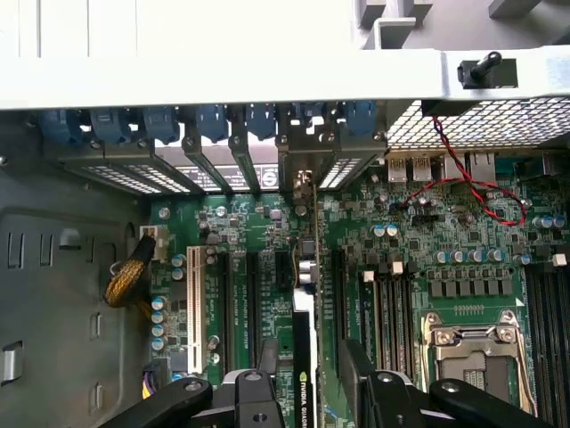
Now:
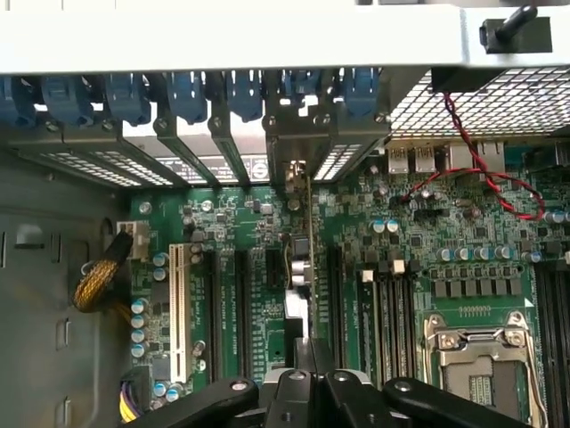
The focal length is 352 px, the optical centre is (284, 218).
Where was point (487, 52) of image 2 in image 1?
[464, 87]
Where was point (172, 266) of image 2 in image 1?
[189, 266]
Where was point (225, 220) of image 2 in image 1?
[238, 224]
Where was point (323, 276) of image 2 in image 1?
[328, 277]
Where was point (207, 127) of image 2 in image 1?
[228, 145]
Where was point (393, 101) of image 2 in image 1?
[389, 121]
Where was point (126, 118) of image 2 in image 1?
[159, 137]
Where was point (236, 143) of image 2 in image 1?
[251, 156]
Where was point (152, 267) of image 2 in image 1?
[171, 268]
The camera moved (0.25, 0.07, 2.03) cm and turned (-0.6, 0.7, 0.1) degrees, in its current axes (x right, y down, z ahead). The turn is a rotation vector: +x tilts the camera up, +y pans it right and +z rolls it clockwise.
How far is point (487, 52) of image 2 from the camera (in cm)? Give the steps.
Same point in image 1: (464, 87)
Lens distortion: small
Without the rotation = (464, 87) rotated by (0.6, -0.7, -0.1) degrees = (459, 83)
Parallax in y = 83 - 52 = 31 px
Pixels from centre = 83 - 218 = -135 px
Depth = (focal length · move down - pixels from centre · move ahead) / parallax = (352 · 0.07 - (-135) · 2.03) / 31 = (24.64 - (-274.05)) / 31 = 298.69 / 31 = 9.6 cm
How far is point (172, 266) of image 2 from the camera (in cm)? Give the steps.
Same point in image 1: (189, 266)
Lens distortion: small
Without the rotation = (189, 266) rotated by (0.6, -0.7, -0.1) degrees = (185, 263)
Parallax in x = 185 - 172 = 13 px
Pixels from centre = 185 - 284 = -99 px
Depth = (focal length · move right - pixels from centre · move ahead) / parallax = (352 · 0.25 - (-99) · 2.03) / 13 = (88 - (-200.97)) / 13 = 288.97 / 13 = 22.2 cm
